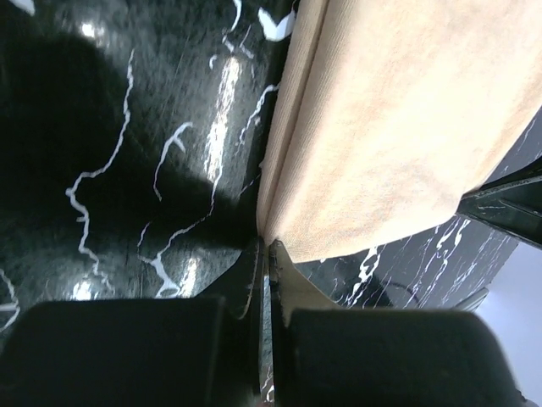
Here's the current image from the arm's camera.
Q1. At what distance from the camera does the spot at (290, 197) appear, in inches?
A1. The spot at (290, 197) sits about 5.3 in away.

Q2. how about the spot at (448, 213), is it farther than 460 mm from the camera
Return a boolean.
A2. False

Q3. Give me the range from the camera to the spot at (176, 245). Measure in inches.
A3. Its depth is about 4.9 in.

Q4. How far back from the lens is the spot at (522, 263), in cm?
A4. The depth is 68.1 cm.

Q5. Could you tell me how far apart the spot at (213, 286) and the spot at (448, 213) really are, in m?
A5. Looks like 0.225 m.

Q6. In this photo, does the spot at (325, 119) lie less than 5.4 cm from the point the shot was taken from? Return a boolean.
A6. False

